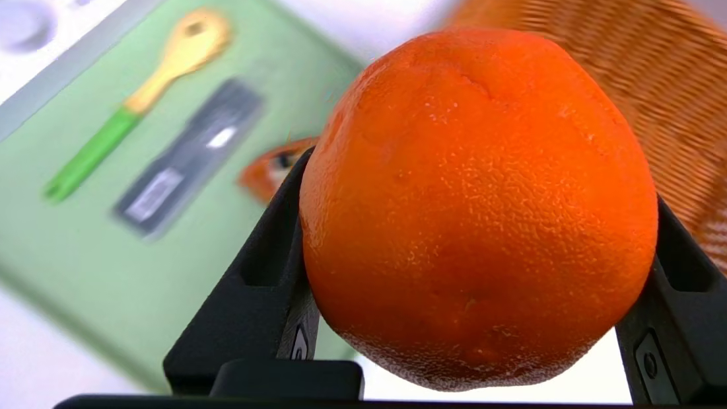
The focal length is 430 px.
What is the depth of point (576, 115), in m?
0.073
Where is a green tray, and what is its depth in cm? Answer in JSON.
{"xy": [119, 287], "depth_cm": 28.2}
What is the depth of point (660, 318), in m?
0.076
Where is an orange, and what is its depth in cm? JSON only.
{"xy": [480, 205], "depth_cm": 6.5}
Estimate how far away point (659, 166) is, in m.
0.373
